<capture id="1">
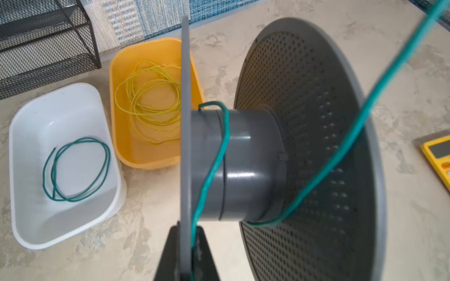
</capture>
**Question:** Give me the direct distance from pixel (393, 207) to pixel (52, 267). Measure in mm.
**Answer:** 554

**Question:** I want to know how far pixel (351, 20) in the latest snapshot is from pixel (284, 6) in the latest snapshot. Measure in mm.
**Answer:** 161

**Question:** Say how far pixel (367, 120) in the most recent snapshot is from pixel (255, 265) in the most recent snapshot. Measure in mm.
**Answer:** 120

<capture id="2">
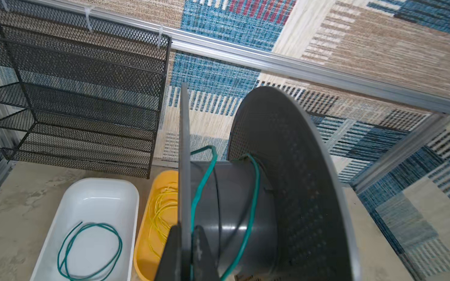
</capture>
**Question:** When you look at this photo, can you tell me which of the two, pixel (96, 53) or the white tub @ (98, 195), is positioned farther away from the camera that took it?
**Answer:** white tub @ (98, 195)

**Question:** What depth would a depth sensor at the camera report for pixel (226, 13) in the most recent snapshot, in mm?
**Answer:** 400

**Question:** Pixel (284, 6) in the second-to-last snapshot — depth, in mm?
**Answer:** 547

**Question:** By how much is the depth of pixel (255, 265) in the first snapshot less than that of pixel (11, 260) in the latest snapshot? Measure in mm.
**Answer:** 197

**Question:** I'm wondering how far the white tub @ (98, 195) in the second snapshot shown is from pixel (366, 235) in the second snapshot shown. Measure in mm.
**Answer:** 807

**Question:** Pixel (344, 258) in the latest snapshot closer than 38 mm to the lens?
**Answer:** No.

